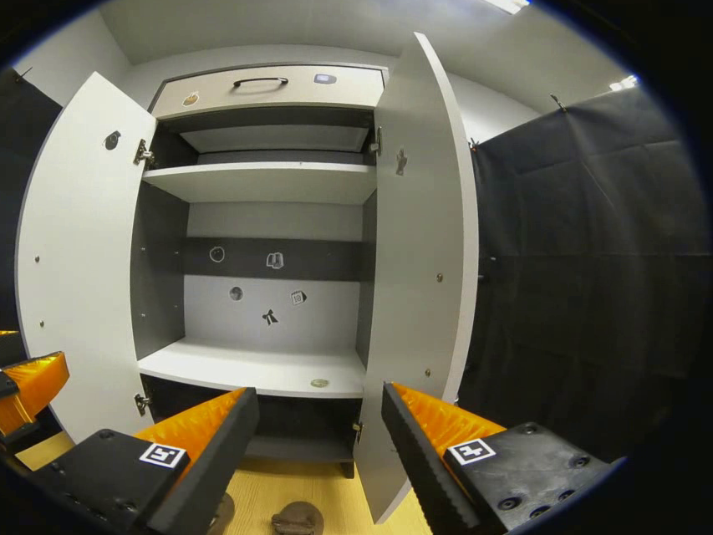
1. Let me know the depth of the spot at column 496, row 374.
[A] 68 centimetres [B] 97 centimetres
B
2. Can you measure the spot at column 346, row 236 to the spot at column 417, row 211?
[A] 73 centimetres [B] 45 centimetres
B
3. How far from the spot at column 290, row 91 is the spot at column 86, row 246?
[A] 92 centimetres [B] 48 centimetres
B
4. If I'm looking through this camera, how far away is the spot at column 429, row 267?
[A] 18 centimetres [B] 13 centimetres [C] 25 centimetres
C
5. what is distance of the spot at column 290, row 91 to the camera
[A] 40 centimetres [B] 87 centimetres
A
